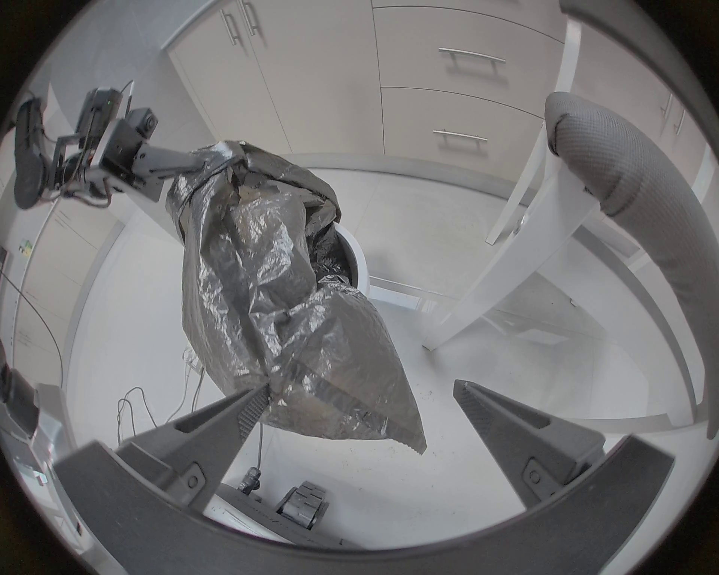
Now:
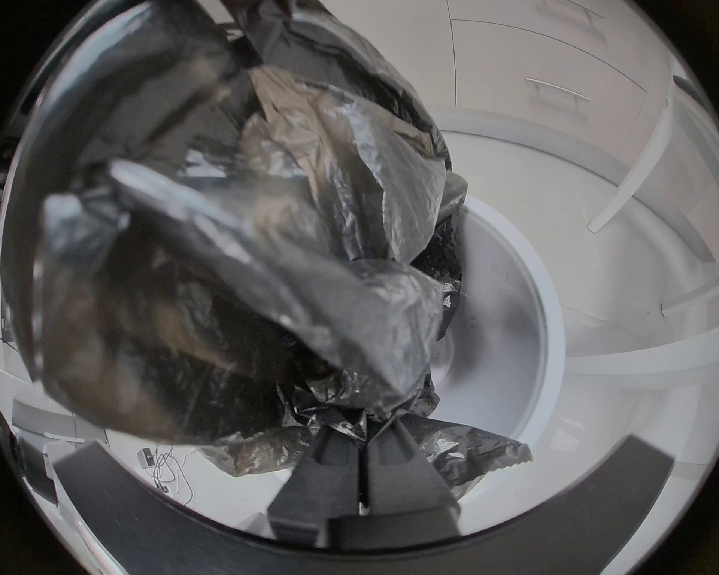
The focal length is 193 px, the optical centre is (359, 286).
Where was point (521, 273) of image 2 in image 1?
[352, 257]
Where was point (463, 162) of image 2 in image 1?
[387, 198]
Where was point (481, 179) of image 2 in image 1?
[400, 211]
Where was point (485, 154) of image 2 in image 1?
[406, 190]
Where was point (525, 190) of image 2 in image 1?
[431, 217]
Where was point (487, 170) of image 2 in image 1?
[404, 203]
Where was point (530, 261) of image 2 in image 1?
[354, 250]
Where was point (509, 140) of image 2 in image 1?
[428, 179]
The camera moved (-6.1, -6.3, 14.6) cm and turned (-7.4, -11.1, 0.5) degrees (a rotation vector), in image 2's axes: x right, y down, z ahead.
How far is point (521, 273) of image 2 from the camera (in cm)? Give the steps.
In image 1: (352, 257)
Lens distortion: too large to triangulate
Depth ≈ 9.8 cm
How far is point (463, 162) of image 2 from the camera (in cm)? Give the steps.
In image 1: (387, 198)
Lens distortion: too large to triangulate
Depth ≈ 41.1 cm
